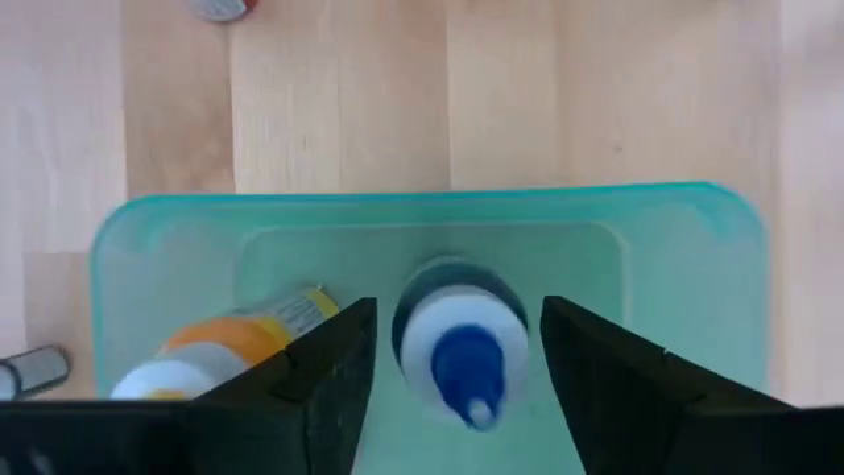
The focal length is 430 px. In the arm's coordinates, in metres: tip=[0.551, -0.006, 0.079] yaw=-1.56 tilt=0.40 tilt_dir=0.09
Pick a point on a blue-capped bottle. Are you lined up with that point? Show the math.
Blue-capped bottle: pixel (460, 355)
Going straight down, the gripper lands at: (465, 316)
Gap right in the picture ≈ -0.002 m
Gap up in the picture ≈ -0.004 m
Picture right, in the arm's axes = (cos(yaw), sin(yaw)) = (cos(-1.56), sin(-1.56)) = (0.011, -1.000)
Picture up, in the arm's axes = (-sin(yaw), cos(yaw)) = (1.000, 0.011)
Move = gap right × picture right + gap up × picture up = -0.002 × (0.011, -1.000) + (-0.004) × (1.000, 0.011) = (-0.004, 0.002) m
New position = tip + move = (0.551, -0.006) + (-0.004, 0.002) = (0.547, -0.004) m
Distance to move = √((-0.004)² + 0.002²) = 0.004 m
Lined up (within 0.02 m)? 0.004 < 0.02, so yes
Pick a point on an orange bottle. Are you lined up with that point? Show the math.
Orange bottle: pixel (216, 350)
Going straight down, the gripper lands at: (465, 316)
Gap right in the picture ≈ -0.056 m
Gap up in the picture ≈ -0.006 m
Picture right, in the arm's axes = (cos(yaw), sin(yaw)) = (cos(-1.56), sin(-1.56)) = (0.011, -1.000)
Picture up, in the arm's axes = (-sin(yaw), cos(yaw)) = (1.000, 0.011)
Move = gap right × picture right + gap up × picture up = -0.056 × (0.011, -1.000) + (-0.006) × (1.000, 0.011) = (-0.007, 0.056) m
New position = tip + move = (0.551, -0.006) + (-0.007, 0.056) = (0.544, 0.050) m
Distance to move = √((-0.007)² + 0.056²) = 0.056 m
Lined up (within 0.02 m)? 0.056 ≥ 0.02, so no
